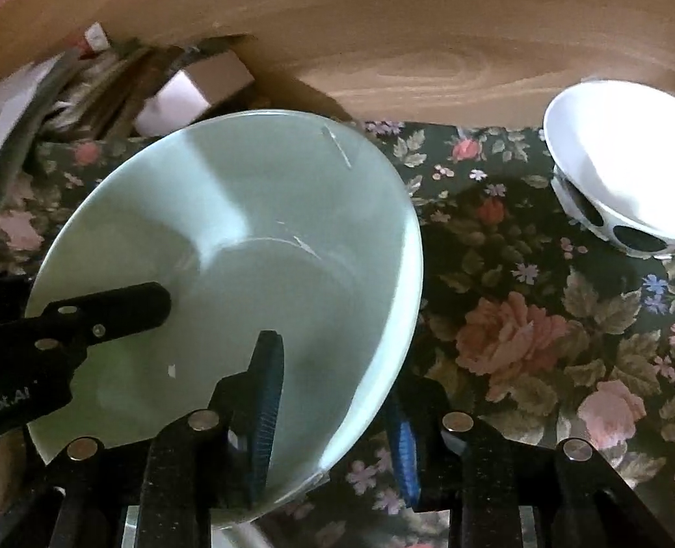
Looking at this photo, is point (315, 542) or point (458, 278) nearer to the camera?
point (315, 542)

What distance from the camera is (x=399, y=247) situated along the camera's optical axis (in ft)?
0.34

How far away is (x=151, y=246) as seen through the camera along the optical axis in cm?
16.5

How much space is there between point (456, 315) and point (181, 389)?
0.14 metres

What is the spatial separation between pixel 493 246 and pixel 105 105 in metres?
0.28

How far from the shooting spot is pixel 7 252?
0.31 m

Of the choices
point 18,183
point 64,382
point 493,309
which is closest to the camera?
point 64,382

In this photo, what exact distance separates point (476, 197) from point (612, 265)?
0.10 meters

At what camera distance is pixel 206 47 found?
242mm

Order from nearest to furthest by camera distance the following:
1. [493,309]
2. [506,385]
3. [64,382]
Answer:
[64,382] → [506,385] → [493,309]

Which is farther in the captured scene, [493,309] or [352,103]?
[352,103]

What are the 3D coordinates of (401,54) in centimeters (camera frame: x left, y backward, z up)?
(-4.7, -25.2, 15.4)

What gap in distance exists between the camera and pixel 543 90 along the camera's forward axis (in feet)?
0.79

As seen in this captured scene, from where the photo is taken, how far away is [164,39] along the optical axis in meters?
0.27

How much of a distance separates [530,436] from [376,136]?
220mm

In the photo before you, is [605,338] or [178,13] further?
[178,13]

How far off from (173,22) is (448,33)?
8.42 inches

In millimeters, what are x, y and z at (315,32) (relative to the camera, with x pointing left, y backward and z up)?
(15, -250, 173)

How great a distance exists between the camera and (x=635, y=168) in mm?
218

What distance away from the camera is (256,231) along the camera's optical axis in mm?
169

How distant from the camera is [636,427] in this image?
0.14m

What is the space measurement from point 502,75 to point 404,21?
80mm

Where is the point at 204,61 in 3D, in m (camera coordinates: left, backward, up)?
(0.093, -0.243, 0.149)
